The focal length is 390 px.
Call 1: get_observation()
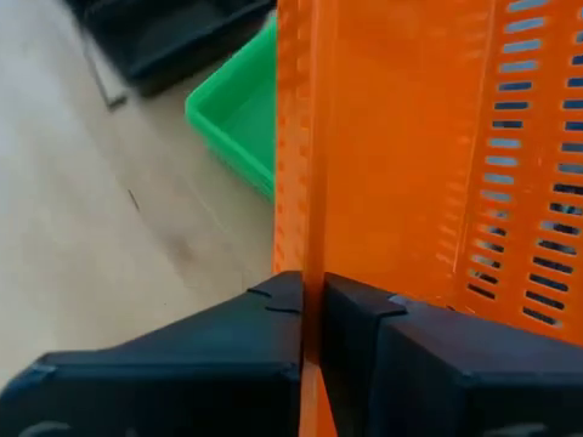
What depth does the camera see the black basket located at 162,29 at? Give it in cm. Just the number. 37.3
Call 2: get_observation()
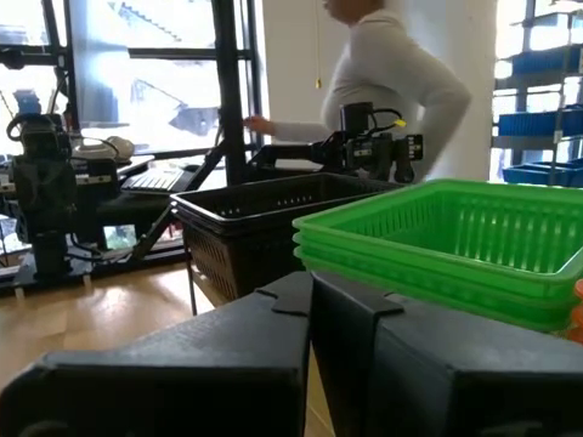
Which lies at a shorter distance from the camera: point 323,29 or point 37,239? point 37,239
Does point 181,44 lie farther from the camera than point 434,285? yes
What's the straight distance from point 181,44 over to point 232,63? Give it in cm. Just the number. 223.1
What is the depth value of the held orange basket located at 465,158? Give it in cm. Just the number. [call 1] 22.1
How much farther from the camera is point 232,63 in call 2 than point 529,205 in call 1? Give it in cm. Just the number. 49.8
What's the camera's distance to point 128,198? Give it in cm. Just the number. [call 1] 46.2
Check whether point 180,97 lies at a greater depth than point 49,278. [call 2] yes
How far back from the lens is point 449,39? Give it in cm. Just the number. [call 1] 20.6
